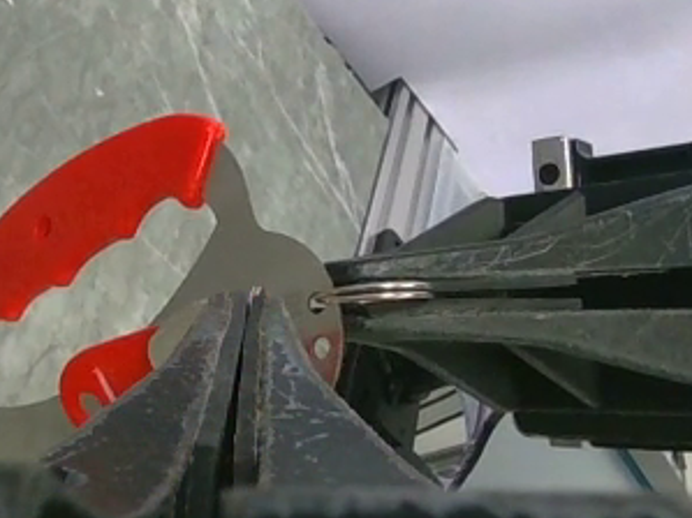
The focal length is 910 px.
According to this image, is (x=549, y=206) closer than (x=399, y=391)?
Yes

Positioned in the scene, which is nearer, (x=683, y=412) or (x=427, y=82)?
(x=683, y=412)

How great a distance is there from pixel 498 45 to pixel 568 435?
23.50 inches

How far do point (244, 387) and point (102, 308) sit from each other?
13.46 inches

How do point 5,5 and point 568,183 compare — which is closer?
point 568,183

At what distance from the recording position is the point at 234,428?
0.300ft

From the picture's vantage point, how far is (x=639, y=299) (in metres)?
0.18

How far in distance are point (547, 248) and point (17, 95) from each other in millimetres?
330

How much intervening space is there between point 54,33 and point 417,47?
39.1cm

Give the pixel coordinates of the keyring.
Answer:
[70,237]

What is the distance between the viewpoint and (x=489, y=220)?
0.737ft

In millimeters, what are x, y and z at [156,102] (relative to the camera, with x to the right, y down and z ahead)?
(-111, -91, 517)

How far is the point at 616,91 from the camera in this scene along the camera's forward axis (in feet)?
2.58

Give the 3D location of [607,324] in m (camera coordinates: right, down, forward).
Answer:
(0.050, 0.012, 0.177)

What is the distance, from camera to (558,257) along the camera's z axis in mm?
178

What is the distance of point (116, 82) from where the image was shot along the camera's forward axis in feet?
1.62

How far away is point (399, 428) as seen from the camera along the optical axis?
582 millimetres

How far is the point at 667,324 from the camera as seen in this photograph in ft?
0.59
